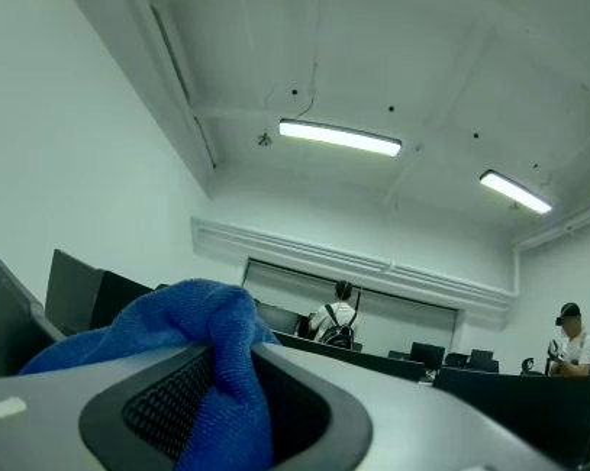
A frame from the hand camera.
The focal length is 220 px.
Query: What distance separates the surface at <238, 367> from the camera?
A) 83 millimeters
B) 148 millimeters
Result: A)
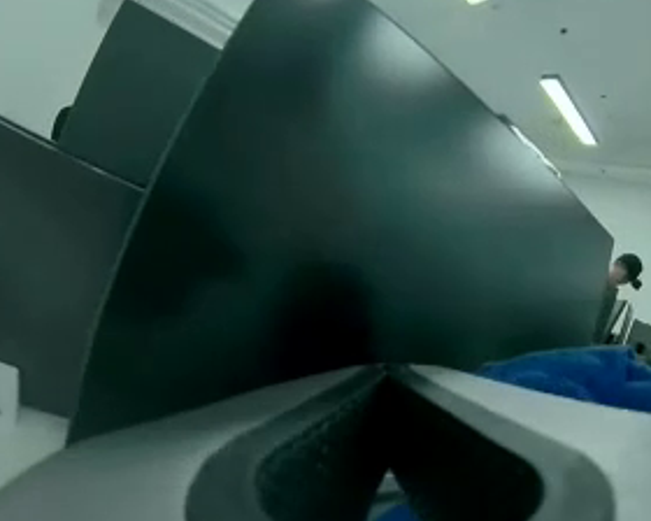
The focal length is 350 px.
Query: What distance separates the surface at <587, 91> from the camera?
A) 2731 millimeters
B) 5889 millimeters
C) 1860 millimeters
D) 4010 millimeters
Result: A)
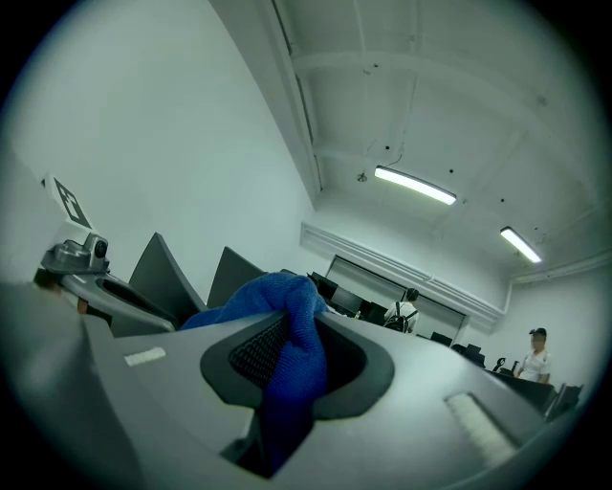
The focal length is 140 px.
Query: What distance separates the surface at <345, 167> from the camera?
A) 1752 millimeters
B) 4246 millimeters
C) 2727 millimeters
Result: C)
